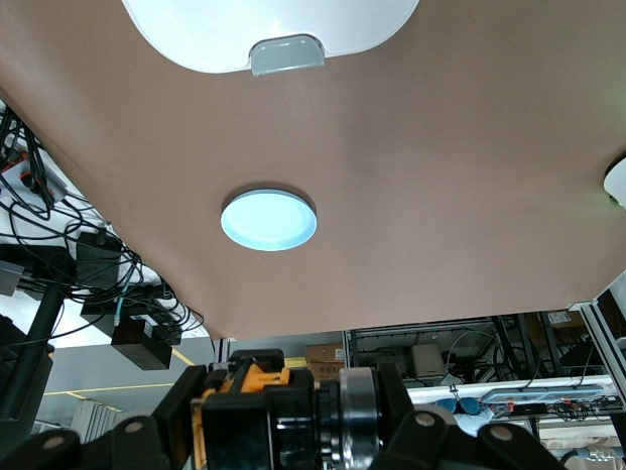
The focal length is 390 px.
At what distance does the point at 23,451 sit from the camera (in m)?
0.10

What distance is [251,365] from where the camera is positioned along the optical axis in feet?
0.49

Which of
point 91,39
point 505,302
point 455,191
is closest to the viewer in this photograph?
point 91,39

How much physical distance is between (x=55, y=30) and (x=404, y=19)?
0.41 m

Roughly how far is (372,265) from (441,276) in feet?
0.66

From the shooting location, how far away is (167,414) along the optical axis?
4.66 inches

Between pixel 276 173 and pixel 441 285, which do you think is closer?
pixel 276 173

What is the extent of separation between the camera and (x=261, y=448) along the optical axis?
0.405ft

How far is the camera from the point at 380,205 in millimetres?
755

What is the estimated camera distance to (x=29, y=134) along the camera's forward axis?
1.926ft

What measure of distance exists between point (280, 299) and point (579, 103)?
0.79m

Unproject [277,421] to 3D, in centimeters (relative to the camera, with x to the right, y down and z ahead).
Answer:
(-1.2, 6.1, 12.8)

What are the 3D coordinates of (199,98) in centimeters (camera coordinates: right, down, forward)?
(-16.0, -19.2, 54.7)

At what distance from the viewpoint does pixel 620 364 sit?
3.990ft

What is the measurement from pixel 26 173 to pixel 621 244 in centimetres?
122.9

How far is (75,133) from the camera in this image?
23.23 inches

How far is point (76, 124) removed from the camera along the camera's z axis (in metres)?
0.58

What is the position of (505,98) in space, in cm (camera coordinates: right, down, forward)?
(28.2, -20.0, 56.4)

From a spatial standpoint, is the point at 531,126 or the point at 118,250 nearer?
the point at 531,126

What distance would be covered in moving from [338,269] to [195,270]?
34.4cm

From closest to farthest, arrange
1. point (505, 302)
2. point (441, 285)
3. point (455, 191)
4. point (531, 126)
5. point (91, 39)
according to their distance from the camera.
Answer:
point (91, 39), point (531, 126), point (455, 191), point (441, 285), point (505, 302)

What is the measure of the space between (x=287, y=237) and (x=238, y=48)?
513 millimetres

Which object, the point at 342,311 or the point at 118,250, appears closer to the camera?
the point at 118,250
